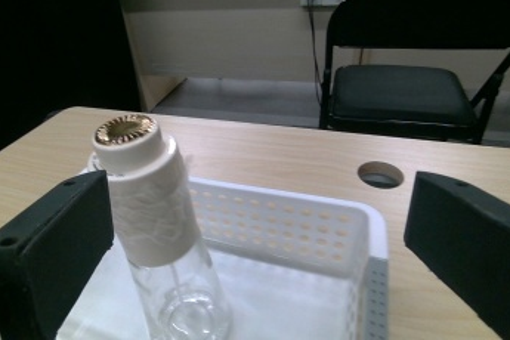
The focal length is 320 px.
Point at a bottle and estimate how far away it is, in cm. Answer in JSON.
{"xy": [136, 154], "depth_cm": 14.1}
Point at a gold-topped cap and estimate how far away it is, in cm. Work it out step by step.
Location: (126, 129)
Edge pixels: (94, 139), (152, 120)
Span in the image = sqrt((152 - 94)**2 + (139 - 120)**2) = 61 px
Physical span ~ 2.7 cm
Depth = focal length * physical span / span in the image = 320 * 2.7 / 61 = 14.2 cm
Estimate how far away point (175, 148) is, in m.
0.154
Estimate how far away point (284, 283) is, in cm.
27.1
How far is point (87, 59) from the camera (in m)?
1.286
